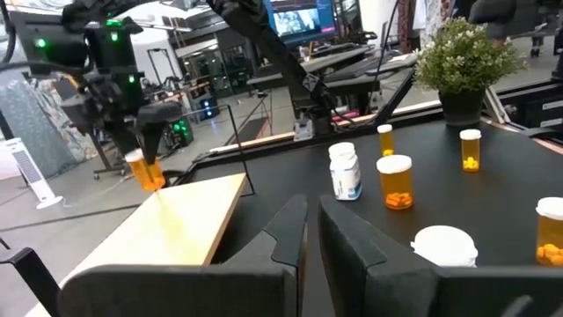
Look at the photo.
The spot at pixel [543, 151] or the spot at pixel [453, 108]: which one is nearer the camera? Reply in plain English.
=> In this photo, of the spot at pixel [543, 151] and the spot at pixel [453, 108], the one closer to the camera is the spot at pixel [543, 151].
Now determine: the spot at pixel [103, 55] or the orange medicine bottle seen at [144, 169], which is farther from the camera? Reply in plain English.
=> Of the spot at pixel [103, 55] and the orange medicine bottle seen at [144, 169], the one farther from the camera is the orange medicine bottle seen at [144, 169].
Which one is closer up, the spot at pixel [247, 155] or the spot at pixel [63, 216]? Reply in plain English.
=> Looking at the spot at pixel [247, 155] and the spot at pixel [63, 216], the camera sits closer to the spot at pixel [247, 155].
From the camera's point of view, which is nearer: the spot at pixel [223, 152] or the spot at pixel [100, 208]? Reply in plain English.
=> Checking the spot at pixel [223, 152] against the spot at pixel [100, 208], the one with less depth is the spot at pixel [223, 152].
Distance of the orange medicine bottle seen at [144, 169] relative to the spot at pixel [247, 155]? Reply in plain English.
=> The distance from the spot at pixel [247, 155] to the orange medicine bottle seen at [144, 169] is 33.2 centimeters.
